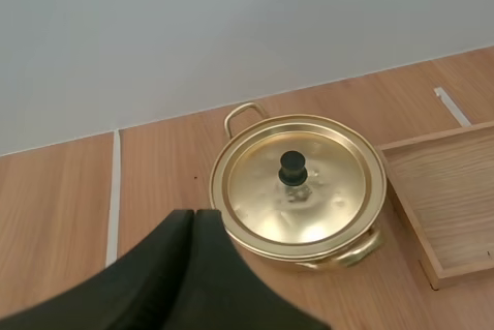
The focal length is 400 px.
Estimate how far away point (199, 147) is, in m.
0.54
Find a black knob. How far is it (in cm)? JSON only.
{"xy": [291, 174], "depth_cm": 37.1}
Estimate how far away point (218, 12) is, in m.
0.47
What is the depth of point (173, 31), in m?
0.48
